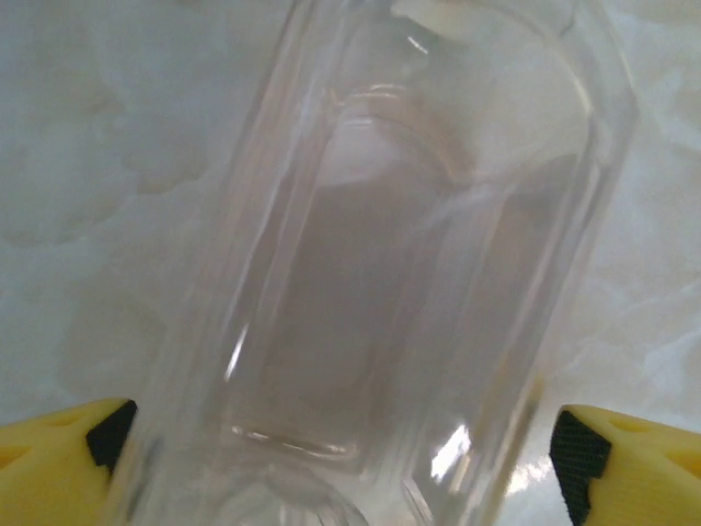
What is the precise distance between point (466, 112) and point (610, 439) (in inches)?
3.26

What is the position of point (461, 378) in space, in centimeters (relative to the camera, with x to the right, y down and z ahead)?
(3.2, 3.0, 11.5)

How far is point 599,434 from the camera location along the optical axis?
77 millimetres

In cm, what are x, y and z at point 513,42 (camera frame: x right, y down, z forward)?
(4.6, -6.0, 11.5)

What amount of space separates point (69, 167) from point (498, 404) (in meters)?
0.128

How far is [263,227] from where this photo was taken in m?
0.111

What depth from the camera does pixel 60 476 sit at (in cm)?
6.9

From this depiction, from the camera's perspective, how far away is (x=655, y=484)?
63 mm

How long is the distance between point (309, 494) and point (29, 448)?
2.65 inches

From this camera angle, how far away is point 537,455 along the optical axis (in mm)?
116

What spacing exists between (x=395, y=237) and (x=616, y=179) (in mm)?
63

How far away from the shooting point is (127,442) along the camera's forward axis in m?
0.089

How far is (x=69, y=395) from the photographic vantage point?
10.8cm

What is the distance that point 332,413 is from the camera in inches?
4.42
